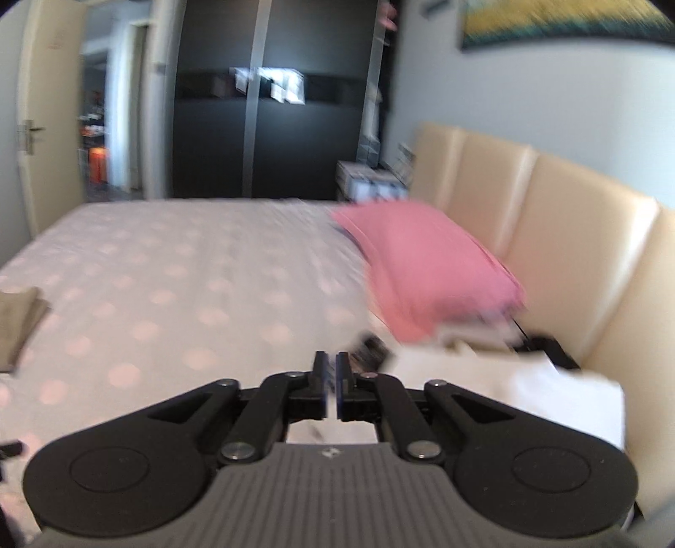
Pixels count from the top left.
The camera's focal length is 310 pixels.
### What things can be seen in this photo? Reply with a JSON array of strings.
["bed", "polka-dot bedding", "pink pillow", "cream padded headboard", "dark wardrobe with sliding doors", "open door", "framed picture", "folded cloth", "white cloth", "black gripper"]

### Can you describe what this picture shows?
A black two-fingered gripper is held over a bed with polka-dot bedding and a pink pillow, in a bedroom with a dark wardrobe and an open door.

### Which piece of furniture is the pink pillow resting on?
The bed

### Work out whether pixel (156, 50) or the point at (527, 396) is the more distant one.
Pixel (156, 50) is the farther one.

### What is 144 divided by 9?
16

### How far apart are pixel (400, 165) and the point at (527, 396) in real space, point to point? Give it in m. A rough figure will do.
About 2.1 m, straight-line.

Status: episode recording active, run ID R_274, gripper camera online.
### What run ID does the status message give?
The run ID is R_274.

